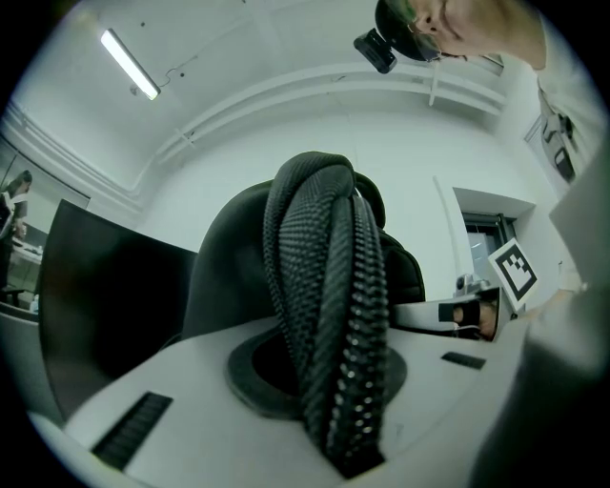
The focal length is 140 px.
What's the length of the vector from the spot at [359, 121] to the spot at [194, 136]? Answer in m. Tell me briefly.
Close to 2.06 meters.
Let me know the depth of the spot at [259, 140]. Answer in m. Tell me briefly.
1.32 meters or so.
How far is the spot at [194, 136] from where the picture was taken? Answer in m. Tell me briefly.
1.40 meters or so.
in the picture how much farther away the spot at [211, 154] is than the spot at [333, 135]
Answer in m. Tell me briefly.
0.53 meters, approximately.
